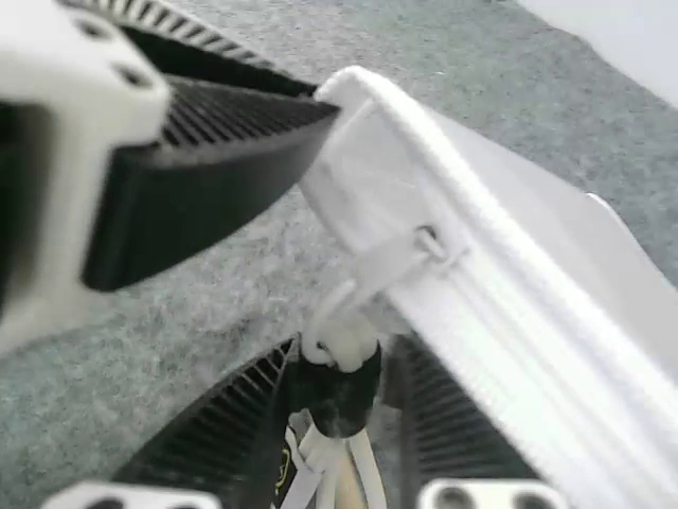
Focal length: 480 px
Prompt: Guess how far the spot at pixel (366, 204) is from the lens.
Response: 12 centimeters

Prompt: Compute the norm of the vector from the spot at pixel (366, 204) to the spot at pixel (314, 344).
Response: 4 centimeters

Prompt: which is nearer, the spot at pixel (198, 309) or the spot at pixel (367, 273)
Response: The spot at pixel (367, 273)

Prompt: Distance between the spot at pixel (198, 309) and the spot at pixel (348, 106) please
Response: 13 centimeters

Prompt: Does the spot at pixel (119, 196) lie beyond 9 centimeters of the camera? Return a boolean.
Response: False

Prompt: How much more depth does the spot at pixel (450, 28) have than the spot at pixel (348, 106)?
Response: 25 centimeters

